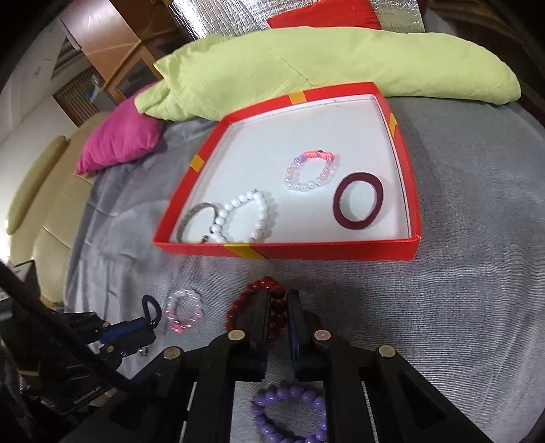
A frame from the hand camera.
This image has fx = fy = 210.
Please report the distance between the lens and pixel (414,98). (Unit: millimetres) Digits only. 216
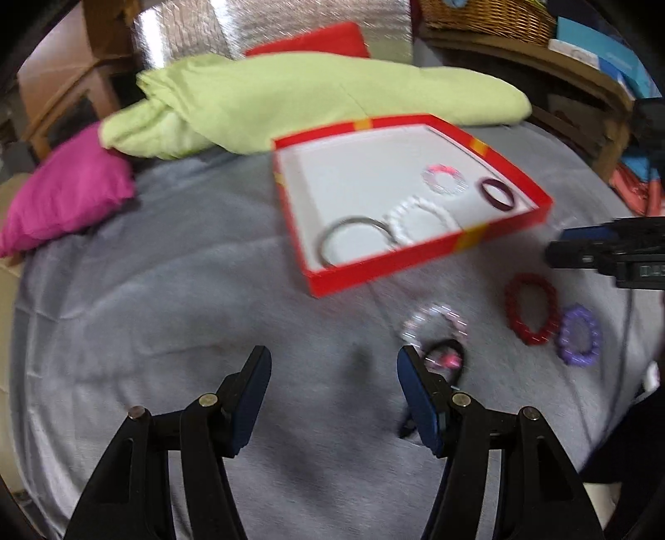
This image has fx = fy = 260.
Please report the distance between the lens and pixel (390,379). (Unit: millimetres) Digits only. 152
